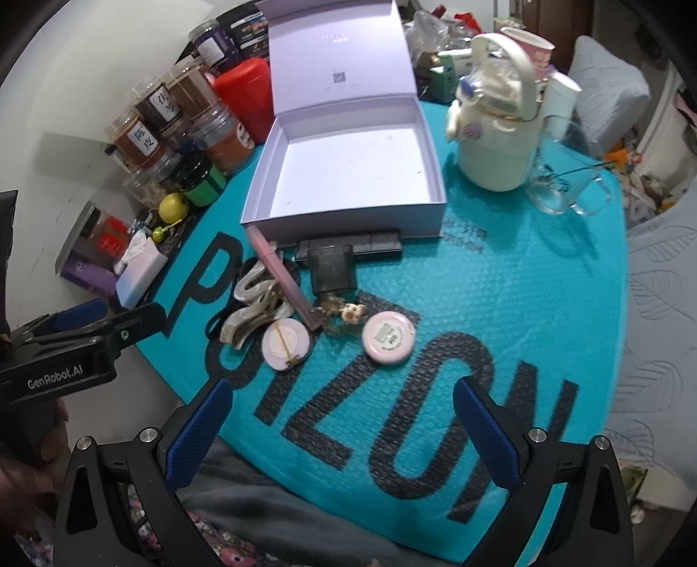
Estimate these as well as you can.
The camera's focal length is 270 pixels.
Report the depth value at the pink round tin near [388, 338]. In millimetres, please. Format: JSON
=> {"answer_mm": 237}
Straight-line distance, the black square case near [331, 268] to the small gold charm near [344, 314], in millimetres? Format: JSON
=> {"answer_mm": 45}
Distance of the cream kettle-shaped bottle near [497, 127] from the lens, in millimetres? Format: JSON
=> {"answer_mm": 189}
The silver wavy hair clip near [253, 305] — depth, in millimetres? Format: JSON
=> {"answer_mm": 266}
Camera-to-spot at [401, 187] range, in millimetres? Format: JSON
=> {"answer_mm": 311}
Can you measure the spot at [529, 257] to the pink tube near [283, 275], in millimetres? Format: JSON
=> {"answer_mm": 274}
